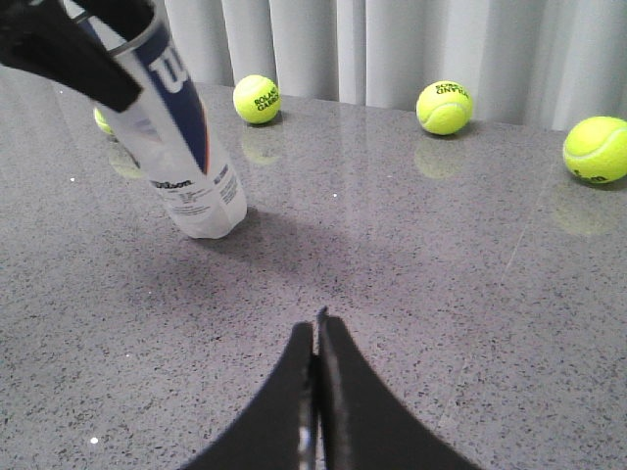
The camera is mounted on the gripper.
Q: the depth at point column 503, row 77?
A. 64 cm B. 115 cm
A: A. 64 cm
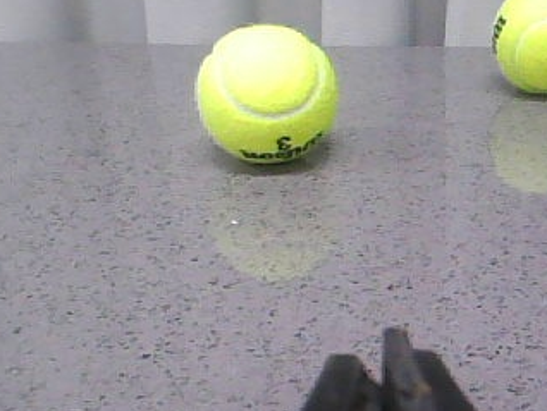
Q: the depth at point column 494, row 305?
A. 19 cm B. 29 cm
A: B. 29 cm
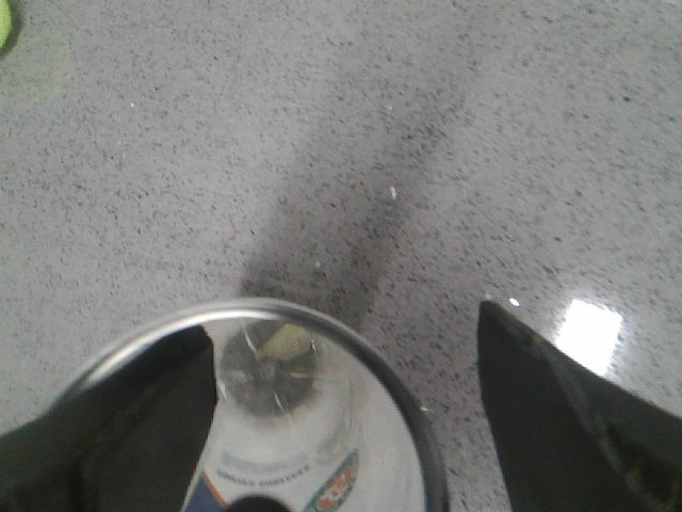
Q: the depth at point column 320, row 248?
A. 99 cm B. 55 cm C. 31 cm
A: C. 31 cm
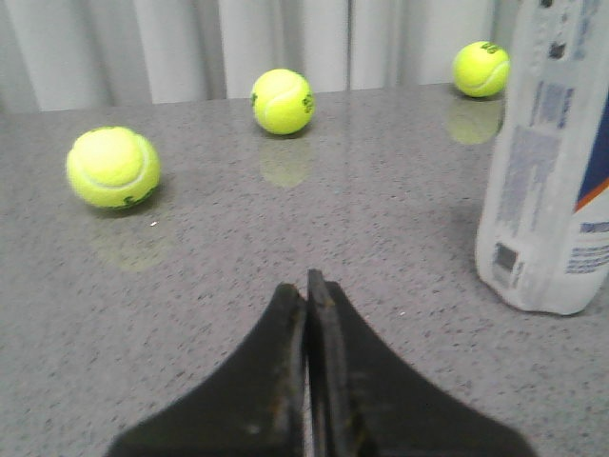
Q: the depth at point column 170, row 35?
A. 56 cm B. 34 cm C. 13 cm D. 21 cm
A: A. 56 cm
